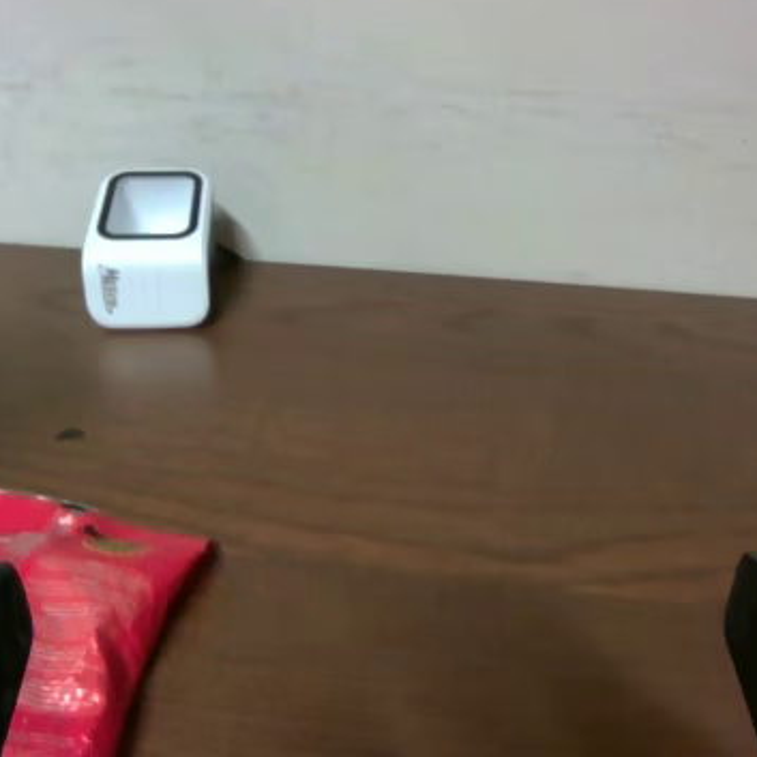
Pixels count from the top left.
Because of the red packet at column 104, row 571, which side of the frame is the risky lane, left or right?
left
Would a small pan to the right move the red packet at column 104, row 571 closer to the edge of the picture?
yes
